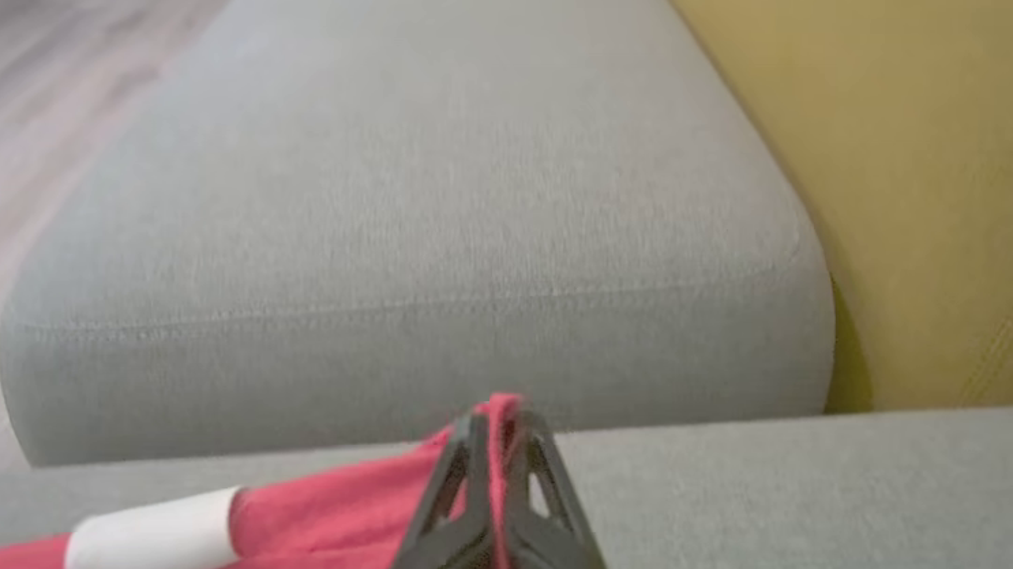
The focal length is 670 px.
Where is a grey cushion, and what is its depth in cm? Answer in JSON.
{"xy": [438, 199], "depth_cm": 42.5}
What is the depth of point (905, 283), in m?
0.404
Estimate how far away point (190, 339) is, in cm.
39.9
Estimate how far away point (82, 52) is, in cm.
183.4
